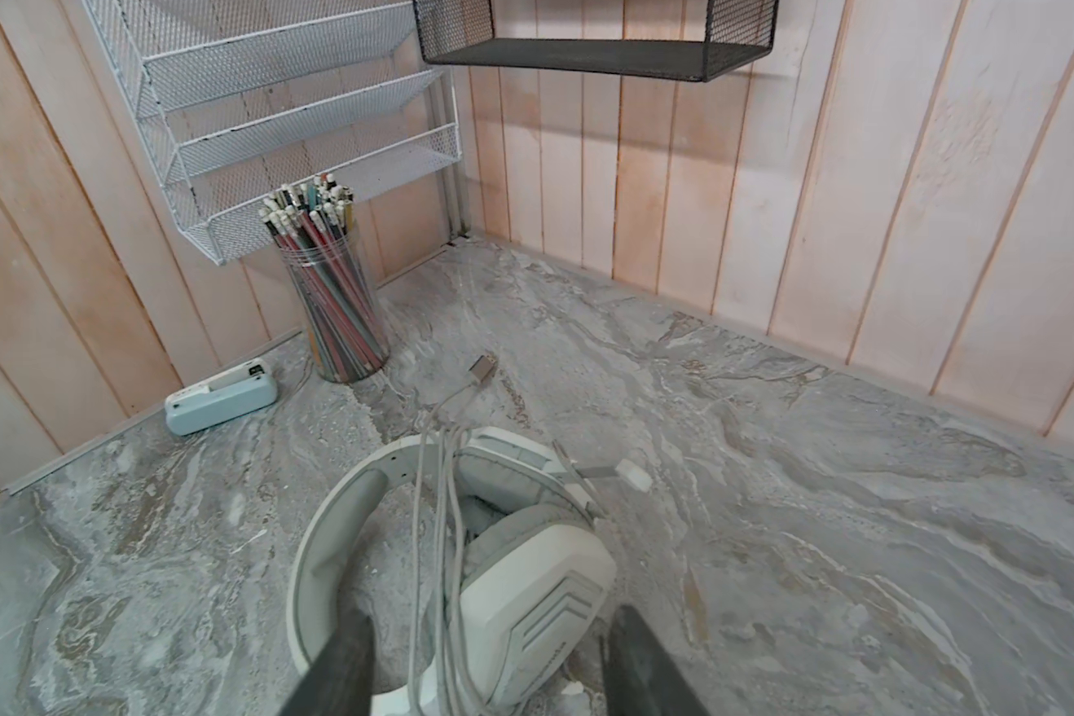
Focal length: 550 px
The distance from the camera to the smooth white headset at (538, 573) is 11.0 inches.
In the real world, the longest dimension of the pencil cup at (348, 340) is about 5.6 inches.
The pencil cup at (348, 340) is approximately 2.7 inches in width.
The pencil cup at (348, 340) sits 22.4 inches from the camera.
